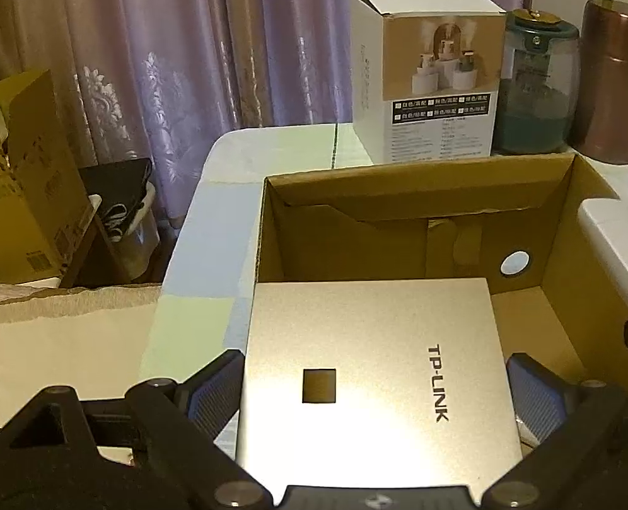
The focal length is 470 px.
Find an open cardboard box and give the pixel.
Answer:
[416, 186]

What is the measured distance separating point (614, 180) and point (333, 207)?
14.91 inches

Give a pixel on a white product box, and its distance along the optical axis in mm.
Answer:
(429,77), 424 mm

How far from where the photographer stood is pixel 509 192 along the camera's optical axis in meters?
0.29

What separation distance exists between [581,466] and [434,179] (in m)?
0.24

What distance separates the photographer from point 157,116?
4.773ft

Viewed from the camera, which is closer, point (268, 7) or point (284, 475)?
point (284, 475)

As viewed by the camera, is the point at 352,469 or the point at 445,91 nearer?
the point at 352,469

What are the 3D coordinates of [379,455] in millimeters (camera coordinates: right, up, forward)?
(17, -57, 125)

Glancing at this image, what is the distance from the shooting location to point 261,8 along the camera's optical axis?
1.19 meters

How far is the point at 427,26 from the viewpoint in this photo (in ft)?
1.27

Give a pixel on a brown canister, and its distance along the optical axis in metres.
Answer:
(620, 80), 0.430 metres

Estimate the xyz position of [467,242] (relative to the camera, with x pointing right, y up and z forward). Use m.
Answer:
(0.106, 0.009, 0.313)

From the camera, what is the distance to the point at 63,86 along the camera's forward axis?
4.452 feet

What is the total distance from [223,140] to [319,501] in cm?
57.8

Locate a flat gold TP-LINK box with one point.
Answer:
(369, 380)

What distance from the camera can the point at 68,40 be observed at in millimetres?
1250

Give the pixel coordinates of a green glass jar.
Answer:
(538, 83)

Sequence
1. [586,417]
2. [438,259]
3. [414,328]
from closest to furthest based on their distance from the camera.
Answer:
[586,417] < [414,328] < [438,259]

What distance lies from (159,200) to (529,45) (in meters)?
1.43

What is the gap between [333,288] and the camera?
164 mm

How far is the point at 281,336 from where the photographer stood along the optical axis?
0.15 metres
